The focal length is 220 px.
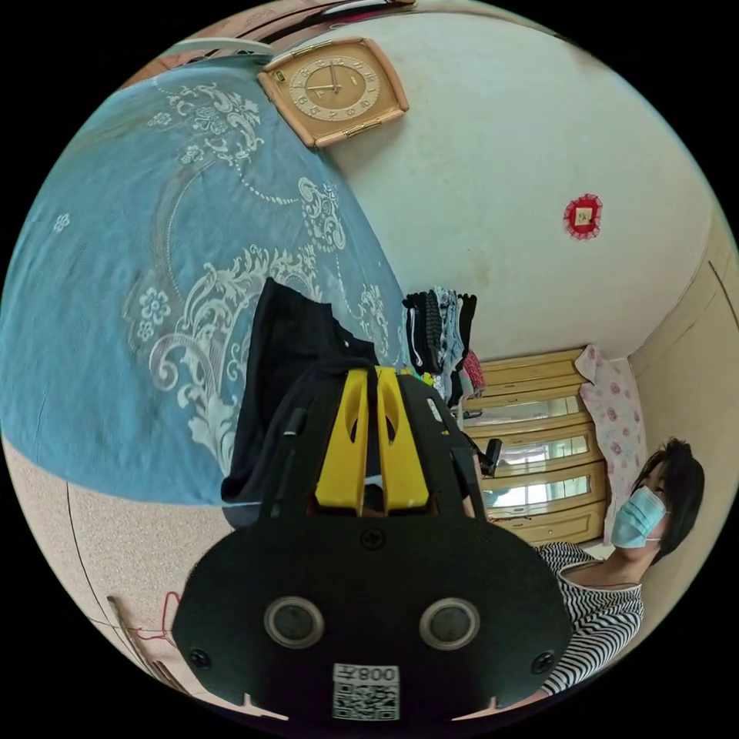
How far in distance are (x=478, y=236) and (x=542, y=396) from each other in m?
2.058

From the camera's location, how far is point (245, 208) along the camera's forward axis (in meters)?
0.339

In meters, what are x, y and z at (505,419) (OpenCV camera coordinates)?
(1.611, 0.518, 2.289)

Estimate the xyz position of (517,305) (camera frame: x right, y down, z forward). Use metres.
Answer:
(1.308, -0.638, 1.619)

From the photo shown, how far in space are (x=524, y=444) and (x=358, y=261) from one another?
8.461 ft

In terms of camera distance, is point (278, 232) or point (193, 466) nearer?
point (193, 466)

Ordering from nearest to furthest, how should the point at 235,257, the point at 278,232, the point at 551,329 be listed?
the point at 235,257
the point at 278,232
the point at 551,329

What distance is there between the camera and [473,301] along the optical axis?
1331 mm

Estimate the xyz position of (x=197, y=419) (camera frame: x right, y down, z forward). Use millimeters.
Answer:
(-257, 63, 252)

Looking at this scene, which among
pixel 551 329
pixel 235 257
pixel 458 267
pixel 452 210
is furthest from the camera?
pixel 551 329

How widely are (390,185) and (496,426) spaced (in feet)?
8.402

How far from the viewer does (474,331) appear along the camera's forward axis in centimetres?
206.9

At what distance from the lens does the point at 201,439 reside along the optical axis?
0.823ft

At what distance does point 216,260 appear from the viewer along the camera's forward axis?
11.53 inches

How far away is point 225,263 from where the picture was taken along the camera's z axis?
0.313 metres

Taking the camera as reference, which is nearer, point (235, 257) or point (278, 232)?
point (235, 257)

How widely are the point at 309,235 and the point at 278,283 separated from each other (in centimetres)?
27.4

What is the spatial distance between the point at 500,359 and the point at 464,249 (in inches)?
72.35

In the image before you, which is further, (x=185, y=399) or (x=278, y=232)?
(x=278, y=232)

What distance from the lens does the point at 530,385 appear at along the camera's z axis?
87.27 inches

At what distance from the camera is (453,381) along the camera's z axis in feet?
6.360

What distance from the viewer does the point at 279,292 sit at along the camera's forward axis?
418mm

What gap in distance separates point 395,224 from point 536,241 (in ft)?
3.152
